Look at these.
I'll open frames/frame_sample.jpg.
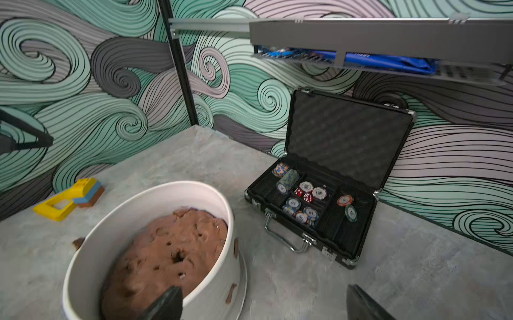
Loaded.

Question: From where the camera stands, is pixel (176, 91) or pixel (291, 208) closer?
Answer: pixel (291, 208)

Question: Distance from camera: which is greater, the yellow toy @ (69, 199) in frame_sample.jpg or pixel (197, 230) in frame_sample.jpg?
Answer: the yellow toy @ (69, 199) in frame_sample.jpg

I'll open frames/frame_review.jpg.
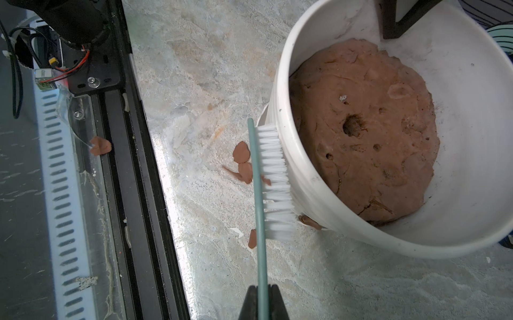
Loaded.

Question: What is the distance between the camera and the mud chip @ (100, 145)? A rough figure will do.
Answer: about 24cm

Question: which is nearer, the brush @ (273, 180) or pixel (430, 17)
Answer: the brush @ (273, 180)

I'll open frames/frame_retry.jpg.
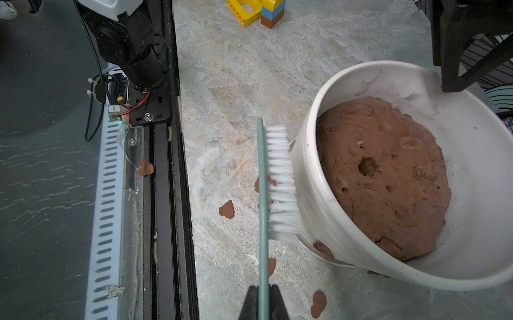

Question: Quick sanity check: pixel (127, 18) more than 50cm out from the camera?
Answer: no

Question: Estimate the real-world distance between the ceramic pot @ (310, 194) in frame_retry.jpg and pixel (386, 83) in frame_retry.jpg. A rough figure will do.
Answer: about 15cm

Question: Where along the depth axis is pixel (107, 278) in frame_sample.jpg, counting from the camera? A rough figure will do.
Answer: about 25cm

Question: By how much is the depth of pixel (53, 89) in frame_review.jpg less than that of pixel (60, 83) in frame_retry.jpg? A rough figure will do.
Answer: 7cm

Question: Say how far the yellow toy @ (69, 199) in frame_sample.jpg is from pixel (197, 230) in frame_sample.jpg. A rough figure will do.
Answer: about 45cm

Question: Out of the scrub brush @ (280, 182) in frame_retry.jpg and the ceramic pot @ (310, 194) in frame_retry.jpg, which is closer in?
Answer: the scrub brush

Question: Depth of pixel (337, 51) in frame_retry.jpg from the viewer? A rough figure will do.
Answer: about 37cm

